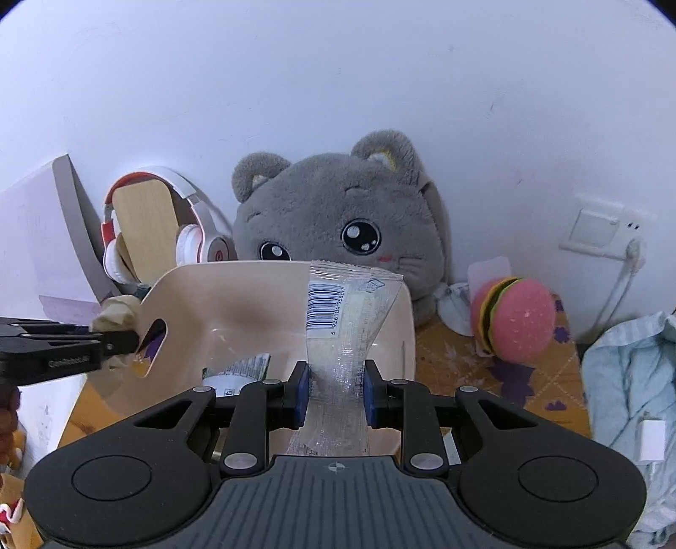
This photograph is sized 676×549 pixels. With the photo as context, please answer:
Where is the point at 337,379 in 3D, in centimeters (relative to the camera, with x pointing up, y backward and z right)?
(-3.4, -12.2, -0.3)

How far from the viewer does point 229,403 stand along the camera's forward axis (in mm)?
84

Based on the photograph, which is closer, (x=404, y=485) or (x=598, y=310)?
(x=404, y=485)

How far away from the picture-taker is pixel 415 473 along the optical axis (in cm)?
5.3

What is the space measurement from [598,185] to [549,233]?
0.095m

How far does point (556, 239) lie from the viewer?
1.070 feet

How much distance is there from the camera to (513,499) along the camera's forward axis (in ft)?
0.134

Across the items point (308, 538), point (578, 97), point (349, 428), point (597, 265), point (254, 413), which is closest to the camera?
point (308, 538)

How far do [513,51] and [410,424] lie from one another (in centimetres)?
36.2

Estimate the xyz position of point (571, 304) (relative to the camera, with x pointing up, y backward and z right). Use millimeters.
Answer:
(-14, -365, 325)

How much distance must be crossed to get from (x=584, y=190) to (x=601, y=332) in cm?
23.0

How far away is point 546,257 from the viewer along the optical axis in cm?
34.9

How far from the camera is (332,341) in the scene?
125 millimetres

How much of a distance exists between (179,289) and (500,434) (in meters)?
0.337

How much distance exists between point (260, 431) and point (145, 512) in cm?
3.5

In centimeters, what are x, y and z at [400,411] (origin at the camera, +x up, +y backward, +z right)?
(-3.6, -9.0, 1.7)

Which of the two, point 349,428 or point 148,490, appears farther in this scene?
point 349,428

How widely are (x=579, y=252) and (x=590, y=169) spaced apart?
11.2 cm

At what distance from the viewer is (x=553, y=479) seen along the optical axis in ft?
0.141

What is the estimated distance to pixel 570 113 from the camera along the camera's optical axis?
0.226 m

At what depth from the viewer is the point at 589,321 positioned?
0.358 meters

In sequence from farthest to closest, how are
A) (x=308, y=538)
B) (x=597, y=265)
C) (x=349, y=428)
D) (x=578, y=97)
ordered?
(x=597, y=265), (x=578, y=97), (x=349, y=428), (x=308, y=538)
